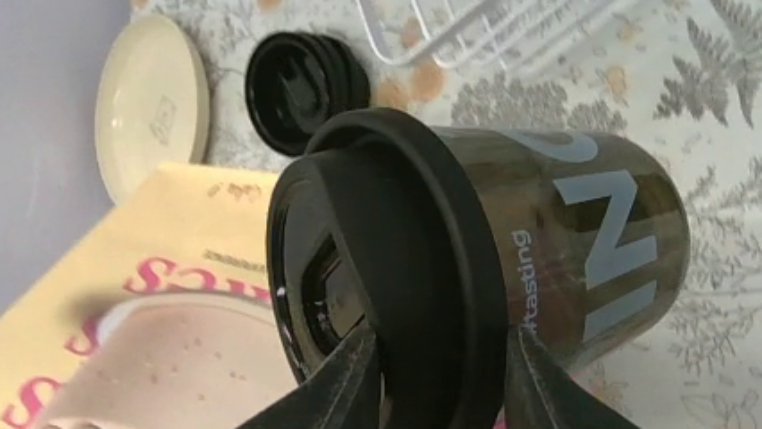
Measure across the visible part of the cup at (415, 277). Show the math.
Real span ≈ 11.0 cm
Opposite edges: (293, 367), (611, 135)
Apparent span = √((611 − 293)² + (367 − 135)²) = 394 px
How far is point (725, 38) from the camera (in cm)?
36.0
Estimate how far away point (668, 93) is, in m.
0.38
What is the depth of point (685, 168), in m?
0.37
